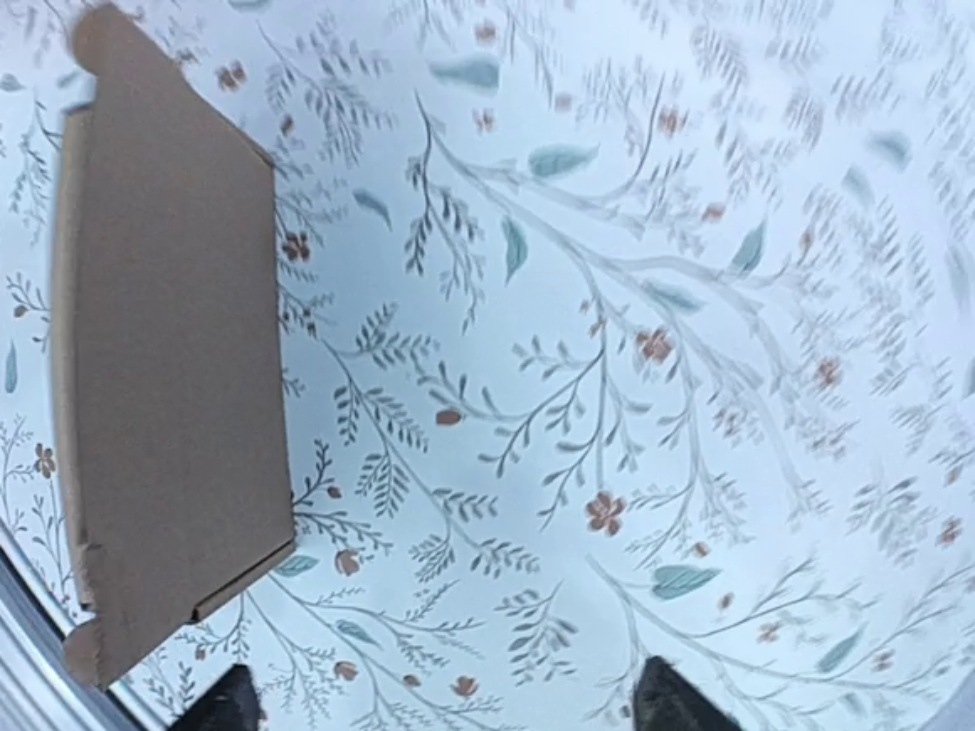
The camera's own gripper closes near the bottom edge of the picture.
Aiming the tool tip at the box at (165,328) without moving forward requires 7.8 cm to the left and 4.3 cm up.
The box has a depth from the camera of 14.9 cm.
